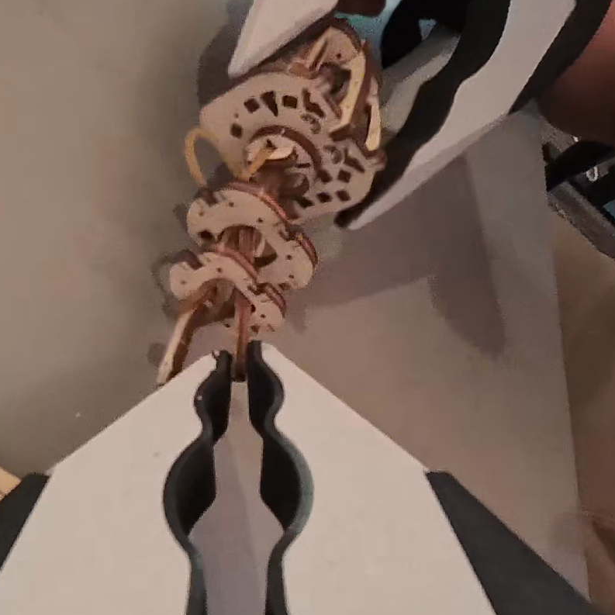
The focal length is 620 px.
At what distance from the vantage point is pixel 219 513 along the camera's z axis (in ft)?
0.518

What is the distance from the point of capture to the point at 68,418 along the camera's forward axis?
0.143 metres

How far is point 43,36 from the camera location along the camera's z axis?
0.194m

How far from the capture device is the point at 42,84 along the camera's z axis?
185 millimetres

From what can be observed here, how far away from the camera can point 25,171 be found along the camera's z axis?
0.168m

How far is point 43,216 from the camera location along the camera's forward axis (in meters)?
0.165

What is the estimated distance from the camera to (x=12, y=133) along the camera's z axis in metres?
0.171
